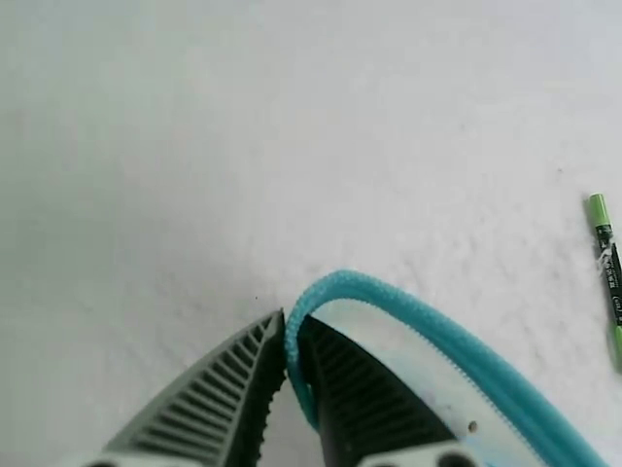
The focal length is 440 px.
Check which of pixel (212, 381) and pixel (277, 151) is farther from the camera.
pixel (277, 151)

What's the camera depth reading for pixel (579, 190) (millimetres)? Digits only.
325

What's the distance to pixel (449, 111) from the camera position (millimetres)? Digits only.
330

How far back from the lens is pixel (566, 159) (millimetres)? Digits only.
328

Depth of pixel (493, 42) from the viewer (millimetres)? Digits only.
342

What is the distance between the camera and pixel (577, 204) (millimetres)? Digits only.
323

So how far is pixel (212, 381) from pixel (493, 42) (millimetres)? Digits only.
344

